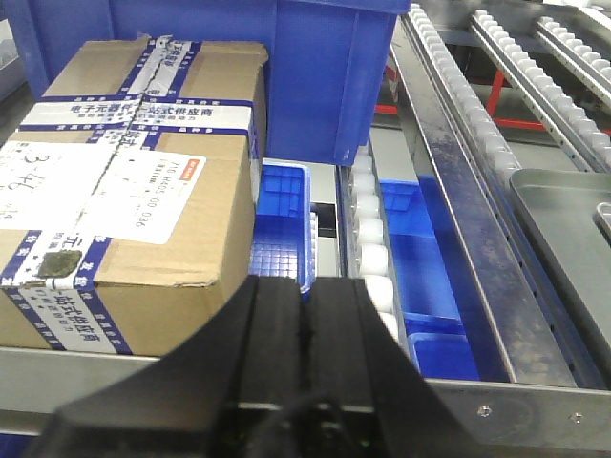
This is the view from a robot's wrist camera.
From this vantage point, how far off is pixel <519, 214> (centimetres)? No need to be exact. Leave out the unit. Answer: 41
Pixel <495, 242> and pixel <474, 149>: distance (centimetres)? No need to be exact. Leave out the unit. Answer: 16
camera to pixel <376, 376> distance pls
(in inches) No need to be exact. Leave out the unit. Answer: 3
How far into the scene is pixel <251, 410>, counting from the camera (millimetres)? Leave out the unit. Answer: 77
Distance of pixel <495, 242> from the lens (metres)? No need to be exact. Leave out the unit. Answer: 0.37
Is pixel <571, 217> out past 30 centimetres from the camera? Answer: yes
